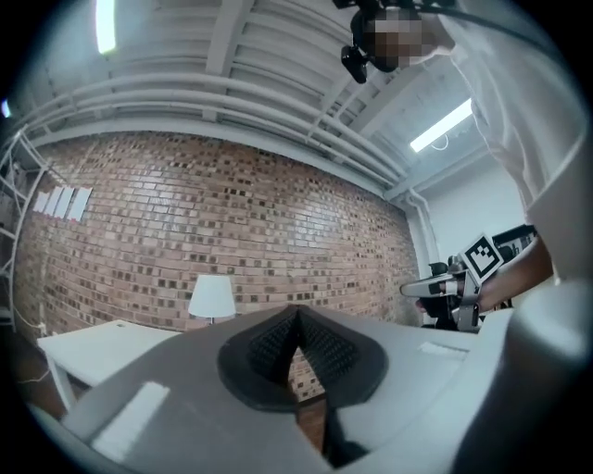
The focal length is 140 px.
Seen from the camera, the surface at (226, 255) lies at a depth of 87 centimetres.
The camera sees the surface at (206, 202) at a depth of 90 centimetres.
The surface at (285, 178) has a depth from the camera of 130 centimetres.
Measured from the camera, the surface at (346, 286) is 122 centimetres away.
